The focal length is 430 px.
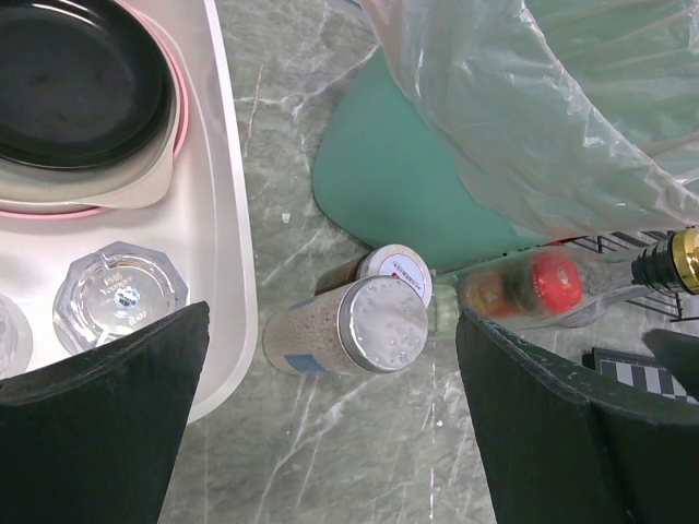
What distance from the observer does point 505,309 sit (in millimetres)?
388

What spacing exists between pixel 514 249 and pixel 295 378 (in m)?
0.214

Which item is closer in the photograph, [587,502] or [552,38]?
[587,502]

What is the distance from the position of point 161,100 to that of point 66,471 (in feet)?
1.010

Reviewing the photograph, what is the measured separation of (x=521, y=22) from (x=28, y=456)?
22.6cm

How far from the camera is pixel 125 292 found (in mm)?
240

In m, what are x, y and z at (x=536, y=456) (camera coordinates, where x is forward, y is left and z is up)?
(0.084, -0.037, -0.038)

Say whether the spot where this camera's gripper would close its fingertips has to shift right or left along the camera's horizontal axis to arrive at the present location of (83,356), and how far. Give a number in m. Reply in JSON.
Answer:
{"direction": "left", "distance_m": 0.054}

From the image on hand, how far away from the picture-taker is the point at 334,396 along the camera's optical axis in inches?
15.15

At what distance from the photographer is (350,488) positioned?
1.224 feet

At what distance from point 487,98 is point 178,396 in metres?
0.199

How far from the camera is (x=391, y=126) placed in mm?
297

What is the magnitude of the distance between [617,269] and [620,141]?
0.086 metres

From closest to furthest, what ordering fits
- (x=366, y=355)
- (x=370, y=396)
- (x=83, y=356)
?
(x=83, y=356), (x=366, y=355), (x=370, y=396)

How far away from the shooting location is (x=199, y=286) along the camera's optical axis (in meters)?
0.335

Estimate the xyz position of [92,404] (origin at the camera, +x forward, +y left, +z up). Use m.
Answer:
(0.083, 0.050, -0.027)

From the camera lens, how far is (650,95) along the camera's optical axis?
331 mm

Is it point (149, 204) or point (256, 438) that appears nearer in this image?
point (149, 204)

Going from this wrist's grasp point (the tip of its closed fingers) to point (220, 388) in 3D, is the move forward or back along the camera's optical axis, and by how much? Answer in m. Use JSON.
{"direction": "forward", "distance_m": 0.113}

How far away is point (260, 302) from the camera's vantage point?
0.370m

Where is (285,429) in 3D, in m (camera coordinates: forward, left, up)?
(0.357, 0.052, -0.138)

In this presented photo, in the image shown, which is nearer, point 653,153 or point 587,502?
point 587,502

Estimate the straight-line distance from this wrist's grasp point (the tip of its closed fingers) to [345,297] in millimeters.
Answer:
100

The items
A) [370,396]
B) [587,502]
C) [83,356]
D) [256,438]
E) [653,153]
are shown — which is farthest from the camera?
[370,396]

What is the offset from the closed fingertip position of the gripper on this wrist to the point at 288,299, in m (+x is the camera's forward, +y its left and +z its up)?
(0.234, 0.047, -0.014)

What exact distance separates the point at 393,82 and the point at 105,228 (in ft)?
0.766

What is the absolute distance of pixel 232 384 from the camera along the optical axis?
26.7cm
